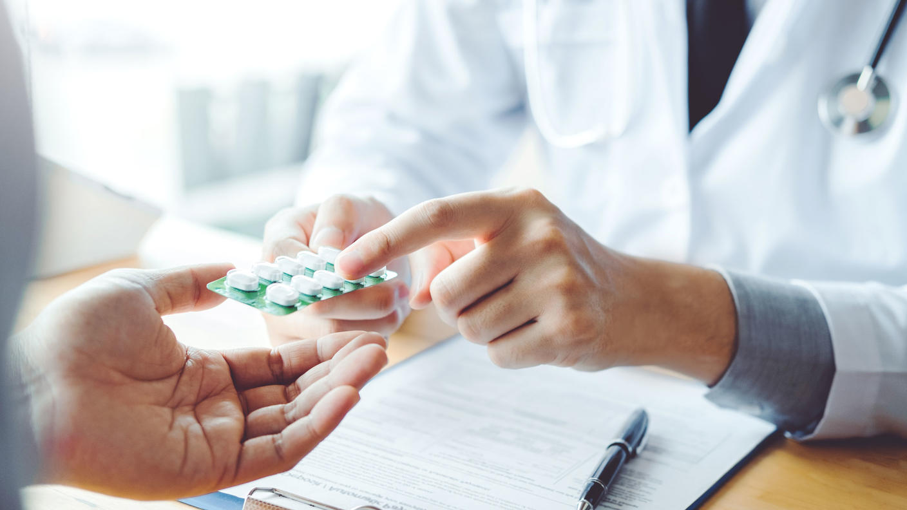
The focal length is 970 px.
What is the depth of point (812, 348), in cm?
49.2
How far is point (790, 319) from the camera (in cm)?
49.8
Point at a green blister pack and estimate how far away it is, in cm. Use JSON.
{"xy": [293, 282], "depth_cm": 41.4}
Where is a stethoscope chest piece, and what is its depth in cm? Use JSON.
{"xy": [856, 103], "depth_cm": 56.3}
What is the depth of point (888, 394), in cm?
48.5
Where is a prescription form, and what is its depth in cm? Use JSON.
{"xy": [515, 436], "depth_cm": 46.5}
